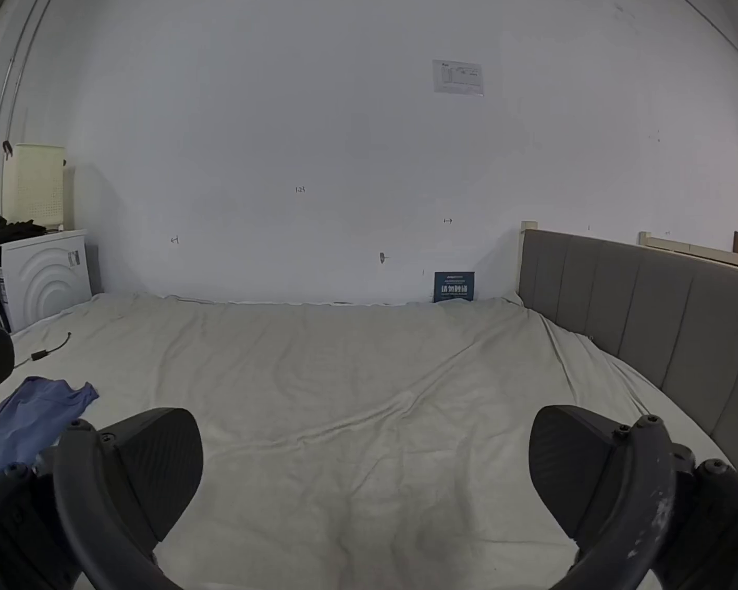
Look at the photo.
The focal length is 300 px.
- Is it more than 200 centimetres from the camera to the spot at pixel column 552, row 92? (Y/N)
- N
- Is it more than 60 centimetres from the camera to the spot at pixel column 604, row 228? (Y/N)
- Y
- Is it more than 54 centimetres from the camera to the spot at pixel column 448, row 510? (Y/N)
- N
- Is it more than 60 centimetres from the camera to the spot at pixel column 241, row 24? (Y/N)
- Y
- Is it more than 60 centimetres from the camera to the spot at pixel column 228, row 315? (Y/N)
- Y
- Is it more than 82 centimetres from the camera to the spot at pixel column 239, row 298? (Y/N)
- Y
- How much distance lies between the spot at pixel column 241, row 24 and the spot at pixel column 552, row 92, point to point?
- Roughly 152 centimetres in a straight line.
